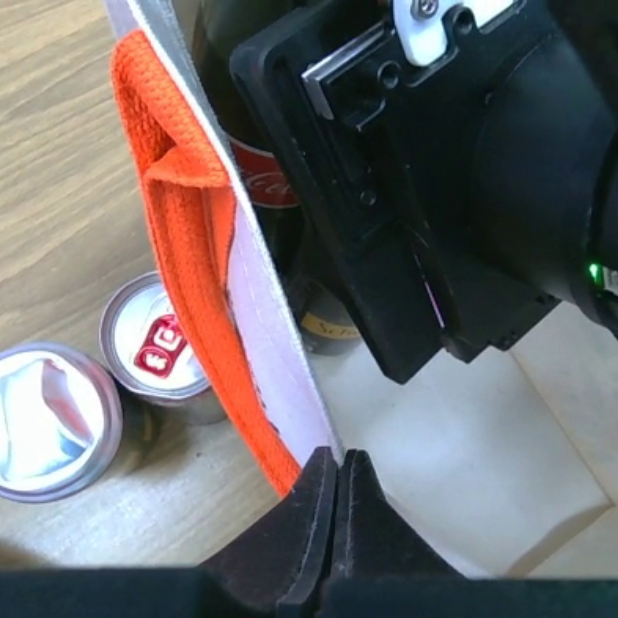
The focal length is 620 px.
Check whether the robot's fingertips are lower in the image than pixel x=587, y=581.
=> No.
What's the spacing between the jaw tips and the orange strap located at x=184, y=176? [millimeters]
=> Around 74 millimeters.
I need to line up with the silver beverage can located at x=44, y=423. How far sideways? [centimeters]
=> Left: 10.6 centimeters.
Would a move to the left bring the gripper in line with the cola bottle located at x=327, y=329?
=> Yes.
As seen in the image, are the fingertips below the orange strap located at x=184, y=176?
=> Yes.
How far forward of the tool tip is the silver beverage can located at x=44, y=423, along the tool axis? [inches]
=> Around 1.8 inches.
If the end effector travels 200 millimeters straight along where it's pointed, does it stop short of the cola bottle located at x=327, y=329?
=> No.
